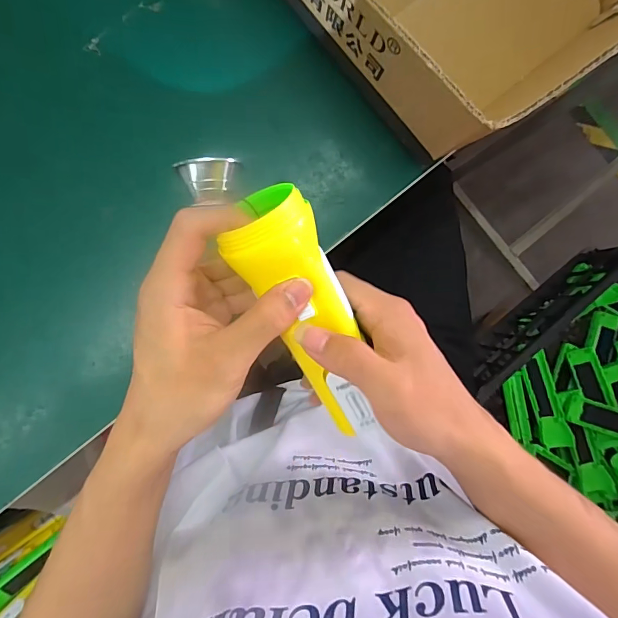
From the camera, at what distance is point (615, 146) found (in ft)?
3.974

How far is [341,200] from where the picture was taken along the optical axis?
0.334 meters

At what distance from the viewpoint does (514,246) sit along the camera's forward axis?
1144 mm

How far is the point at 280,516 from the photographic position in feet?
0.906

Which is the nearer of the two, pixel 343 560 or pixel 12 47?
pixel 343 560

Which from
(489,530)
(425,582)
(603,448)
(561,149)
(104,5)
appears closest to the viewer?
(425,582)

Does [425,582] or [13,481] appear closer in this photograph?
[425,582]

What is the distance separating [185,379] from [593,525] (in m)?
0.260

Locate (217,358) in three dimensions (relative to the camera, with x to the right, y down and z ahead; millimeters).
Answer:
(-45, 23, 200)

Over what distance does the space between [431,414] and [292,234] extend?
0.113m

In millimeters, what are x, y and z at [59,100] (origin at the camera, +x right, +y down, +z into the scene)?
(-202, -169, 305)

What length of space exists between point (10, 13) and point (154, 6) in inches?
4.60

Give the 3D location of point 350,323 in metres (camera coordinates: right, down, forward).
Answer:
(0.022, 0.007, 0.235)

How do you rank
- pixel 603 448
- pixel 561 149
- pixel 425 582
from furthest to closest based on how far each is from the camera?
pixel 561 149 → pixel 603 448 → pixel 425 582

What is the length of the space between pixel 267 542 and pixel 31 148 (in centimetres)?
33.6

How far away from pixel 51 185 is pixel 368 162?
25.9cm

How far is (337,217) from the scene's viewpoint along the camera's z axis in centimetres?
33.5

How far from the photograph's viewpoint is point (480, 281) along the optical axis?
1.170m

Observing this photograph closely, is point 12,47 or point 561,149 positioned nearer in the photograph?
point 12,47

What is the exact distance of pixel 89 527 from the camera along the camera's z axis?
22.9 centimetres

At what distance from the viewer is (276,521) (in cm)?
27.2

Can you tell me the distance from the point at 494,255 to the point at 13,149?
1.098m

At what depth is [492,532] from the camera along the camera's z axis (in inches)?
10.77
